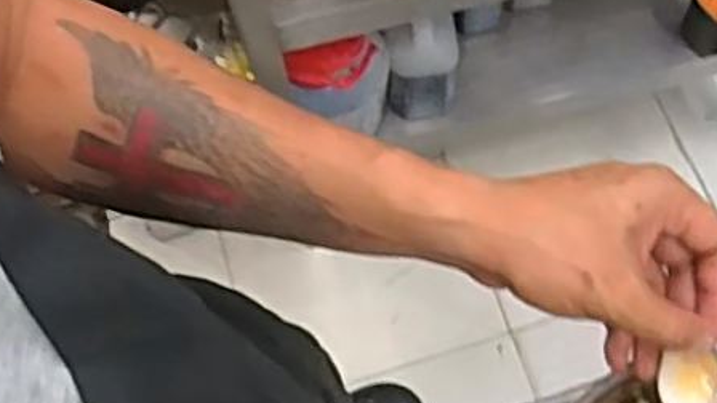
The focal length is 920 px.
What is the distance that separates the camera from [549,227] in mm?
382

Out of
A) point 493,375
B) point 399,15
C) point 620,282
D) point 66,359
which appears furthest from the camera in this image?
point 493,375

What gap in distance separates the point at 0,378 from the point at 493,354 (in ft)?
4.099

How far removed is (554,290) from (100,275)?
19.4 centimetres

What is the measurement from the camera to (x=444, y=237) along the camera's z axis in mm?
394

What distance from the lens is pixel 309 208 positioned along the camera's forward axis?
41.4 cm

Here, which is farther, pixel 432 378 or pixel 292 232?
pixel 432 378

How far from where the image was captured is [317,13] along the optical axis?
1093 millimetres

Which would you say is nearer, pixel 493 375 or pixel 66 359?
pixel 66 359

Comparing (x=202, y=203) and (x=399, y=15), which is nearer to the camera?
(x=202, y=203)

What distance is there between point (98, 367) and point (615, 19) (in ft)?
4.336

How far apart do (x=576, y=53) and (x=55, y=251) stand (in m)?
1.298

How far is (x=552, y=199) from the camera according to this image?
1.272ft

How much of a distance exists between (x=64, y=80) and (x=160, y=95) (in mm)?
40

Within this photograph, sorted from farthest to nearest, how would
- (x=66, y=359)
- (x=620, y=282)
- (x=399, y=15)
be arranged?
(x=399, y=15), (x=620, y=282), (x=66, y=359)

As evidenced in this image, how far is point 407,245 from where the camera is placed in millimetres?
412

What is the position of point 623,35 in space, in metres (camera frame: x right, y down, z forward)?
(0.426, -0.267, 1.462)

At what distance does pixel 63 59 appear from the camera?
40.9cm

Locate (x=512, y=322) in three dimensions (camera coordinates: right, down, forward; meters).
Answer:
(0.246, 0.192, 1.456)

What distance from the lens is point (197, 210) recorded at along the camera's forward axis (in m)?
0.433

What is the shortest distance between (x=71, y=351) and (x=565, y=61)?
129.0 centimetres

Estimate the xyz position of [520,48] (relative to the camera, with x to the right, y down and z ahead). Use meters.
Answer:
(0.260, -0.245, 1.465)

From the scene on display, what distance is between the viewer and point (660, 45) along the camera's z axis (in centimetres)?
146.8
